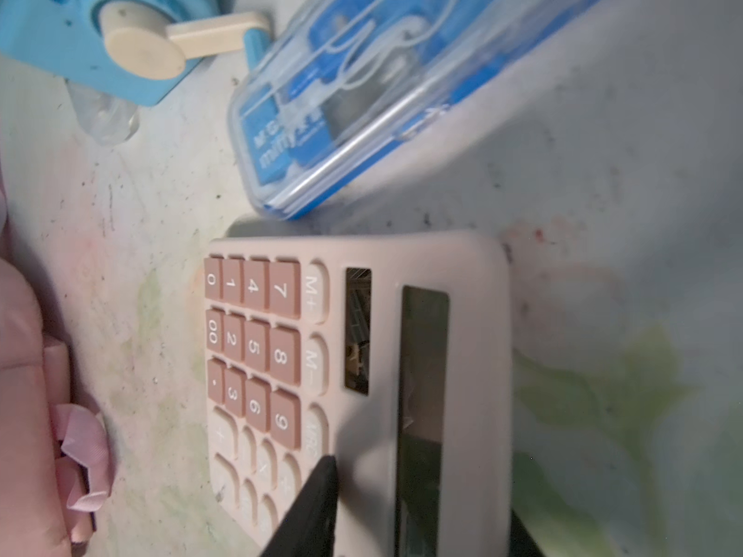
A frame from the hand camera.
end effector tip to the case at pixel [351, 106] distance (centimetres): 10.5
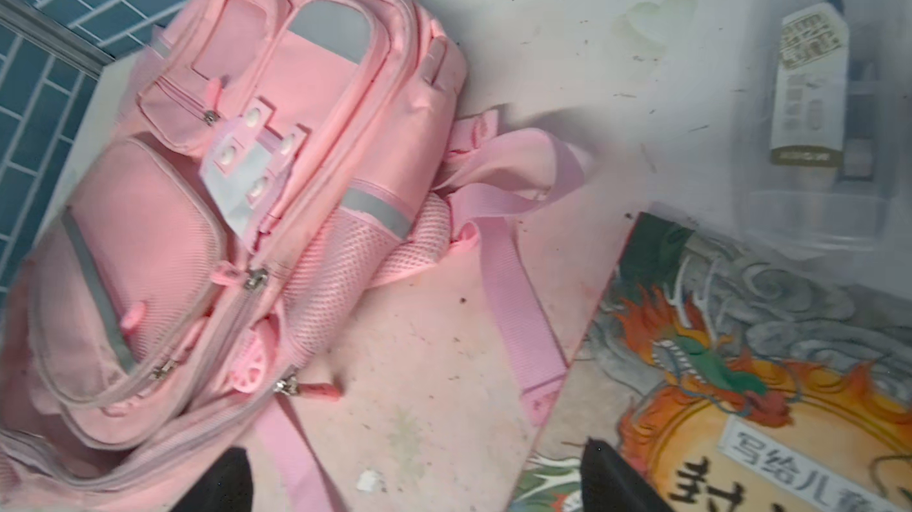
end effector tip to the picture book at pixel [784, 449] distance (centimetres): 16.1
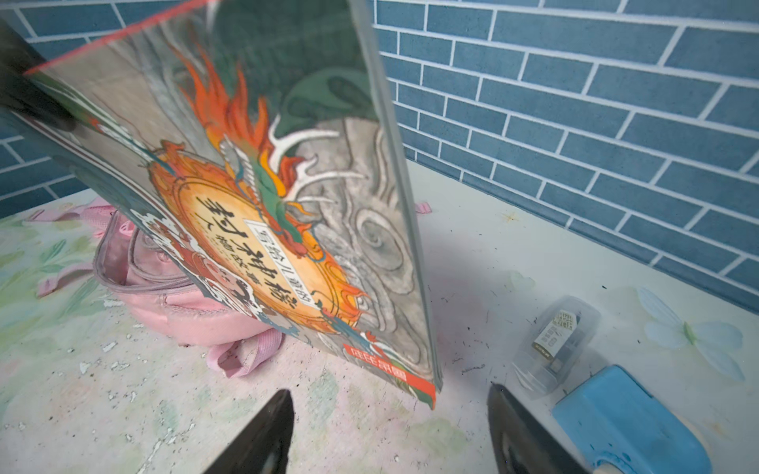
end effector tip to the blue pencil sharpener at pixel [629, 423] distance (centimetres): 23.5
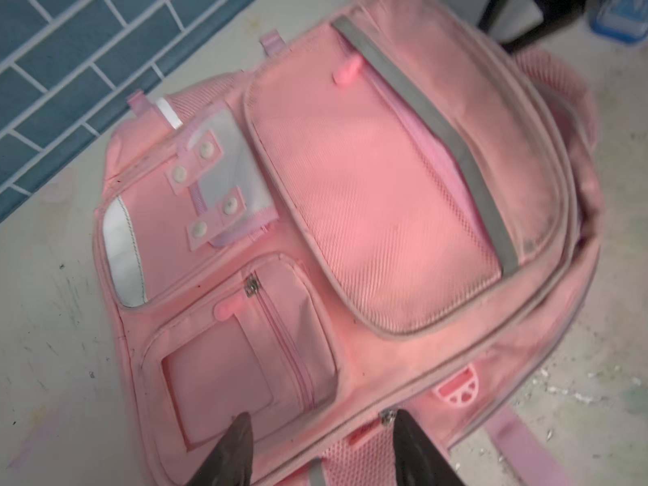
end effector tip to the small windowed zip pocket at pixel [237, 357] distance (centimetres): 11.7
